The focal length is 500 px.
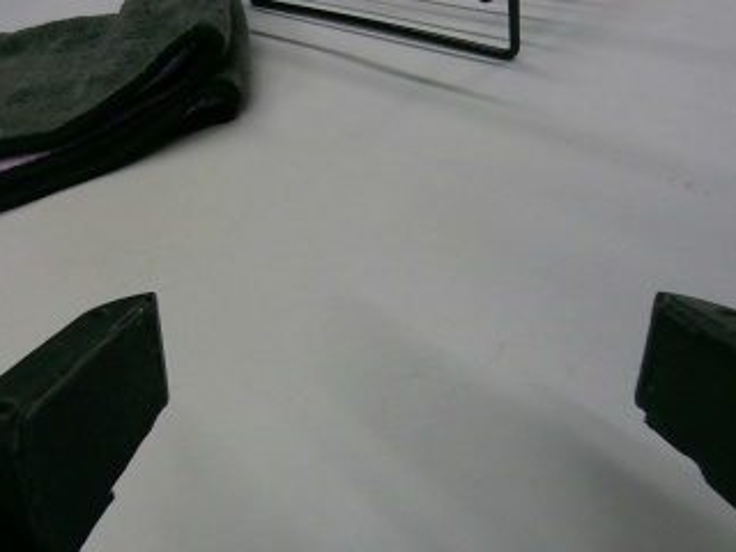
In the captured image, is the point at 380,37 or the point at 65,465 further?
the point at 380,37

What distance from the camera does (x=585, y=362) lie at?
5.25 inches

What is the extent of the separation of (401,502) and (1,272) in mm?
205

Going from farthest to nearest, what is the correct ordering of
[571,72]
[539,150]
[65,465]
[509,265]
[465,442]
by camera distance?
[571,72]
[539,150]
[509,265]
[465,442]
[65,465]

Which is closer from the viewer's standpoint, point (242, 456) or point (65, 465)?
point (65, 465)

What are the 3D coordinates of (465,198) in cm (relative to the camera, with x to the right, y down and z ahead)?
(3.4, -2.7, 17.7)

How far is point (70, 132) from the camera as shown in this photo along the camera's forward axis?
0.24 meters

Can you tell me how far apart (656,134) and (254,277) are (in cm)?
14.9

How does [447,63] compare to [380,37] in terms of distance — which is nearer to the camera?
[447,63]

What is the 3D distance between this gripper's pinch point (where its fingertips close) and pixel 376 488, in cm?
4.9

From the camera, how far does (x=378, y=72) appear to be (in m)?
0.24

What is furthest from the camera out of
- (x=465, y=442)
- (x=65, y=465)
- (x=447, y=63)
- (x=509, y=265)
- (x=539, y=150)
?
(x=447, y=63)

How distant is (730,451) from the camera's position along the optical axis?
74 millimetres

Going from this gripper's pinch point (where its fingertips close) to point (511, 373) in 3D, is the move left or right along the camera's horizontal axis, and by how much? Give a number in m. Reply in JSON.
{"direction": "right", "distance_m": 0.033}

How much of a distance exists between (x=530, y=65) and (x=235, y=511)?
0.20 m

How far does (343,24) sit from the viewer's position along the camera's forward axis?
0.28m

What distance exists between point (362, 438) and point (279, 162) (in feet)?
0.42

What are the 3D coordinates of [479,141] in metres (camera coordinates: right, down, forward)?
(0.043, -0.052, 0.193)

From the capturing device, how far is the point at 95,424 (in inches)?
2.67

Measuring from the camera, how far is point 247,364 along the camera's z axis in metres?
0.16

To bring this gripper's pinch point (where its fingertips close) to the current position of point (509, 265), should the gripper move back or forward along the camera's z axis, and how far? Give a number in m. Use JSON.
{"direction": "forward", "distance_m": 0.044}

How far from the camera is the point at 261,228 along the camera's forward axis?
194 mm

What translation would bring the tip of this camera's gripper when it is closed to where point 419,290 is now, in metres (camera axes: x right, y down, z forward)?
(0.011, -0.002, 0.047)

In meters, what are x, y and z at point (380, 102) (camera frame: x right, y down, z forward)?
(0.006, -0.078, 0.225)

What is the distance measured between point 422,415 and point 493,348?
0.091 feet

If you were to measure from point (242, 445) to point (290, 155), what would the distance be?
126mm

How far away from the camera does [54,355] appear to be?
0.220 feet
